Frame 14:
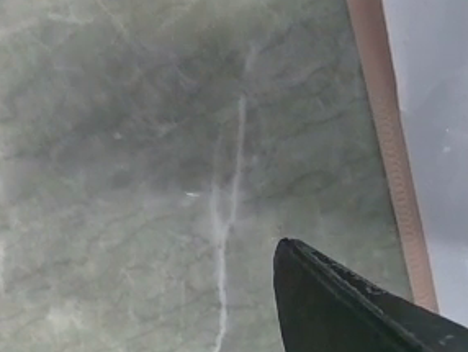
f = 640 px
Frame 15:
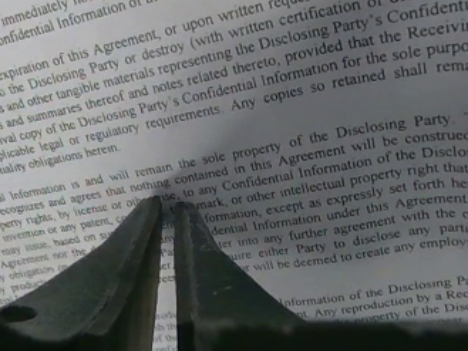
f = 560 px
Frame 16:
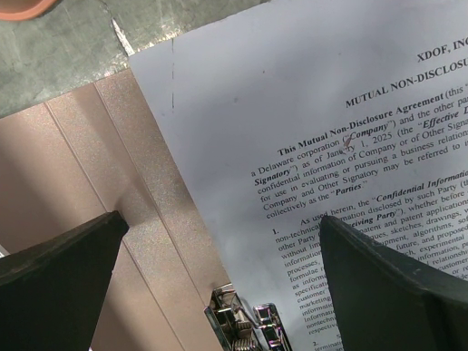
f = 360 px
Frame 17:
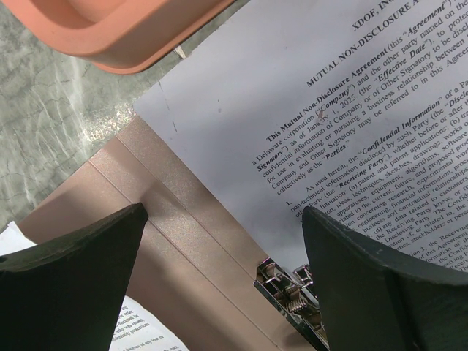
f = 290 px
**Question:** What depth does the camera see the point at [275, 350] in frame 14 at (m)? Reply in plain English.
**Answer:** It's about 0.196 m away.

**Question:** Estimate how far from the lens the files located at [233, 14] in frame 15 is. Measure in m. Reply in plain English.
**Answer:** It's about 0.127 m away.

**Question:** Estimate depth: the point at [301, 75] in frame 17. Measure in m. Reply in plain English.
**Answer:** The point at [301, 75] in frame 17 sits about 0.127 m away.

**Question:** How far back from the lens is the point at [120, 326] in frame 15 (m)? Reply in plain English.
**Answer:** That's 0.083 m.

